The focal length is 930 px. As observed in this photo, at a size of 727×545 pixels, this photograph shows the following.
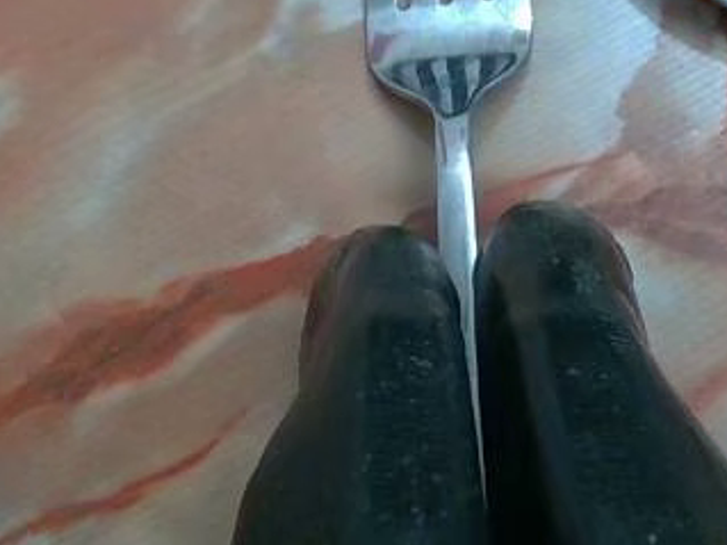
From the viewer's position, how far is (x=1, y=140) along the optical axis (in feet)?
0.449

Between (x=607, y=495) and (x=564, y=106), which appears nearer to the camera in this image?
(x=607, y=495)

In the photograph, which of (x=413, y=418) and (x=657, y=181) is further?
(x=657, y=181)

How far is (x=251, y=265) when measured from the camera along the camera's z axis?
0.121m

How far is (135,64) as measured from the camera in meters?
0.139

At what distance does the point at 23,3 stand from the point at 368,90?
0.062 meters

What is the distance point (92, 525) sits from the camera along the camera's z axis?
0.110 m

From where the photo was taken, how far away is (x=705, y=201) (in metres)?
0.114

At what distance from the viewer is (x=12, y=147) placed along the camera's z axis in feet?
0.447

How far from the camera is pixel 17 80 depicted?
5.59 inches

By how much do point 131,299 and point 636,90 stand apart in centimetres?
7.3

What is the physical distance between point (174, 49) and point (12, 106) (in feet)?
0.084

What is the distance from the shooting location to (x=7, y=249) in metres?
0.128

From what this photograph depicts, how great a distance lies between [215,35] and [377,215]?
42 millimetres

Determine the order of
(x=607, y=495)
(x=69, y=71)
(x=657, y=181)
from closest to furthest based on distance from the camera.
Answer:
(x=607, y=495) < (x=657, y=181) < (x=69, y=71)

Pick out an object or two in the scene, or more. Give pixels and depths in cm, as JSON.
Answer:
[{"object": "fork", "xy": [447, 35], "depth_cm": 12.8}]

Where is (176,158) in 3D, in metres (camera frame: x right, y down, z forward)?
(-0.026, -0.016, 0.130)

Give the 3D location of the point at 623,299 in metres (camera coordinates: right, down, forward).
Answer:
(0.024, 0.003, 0.085)
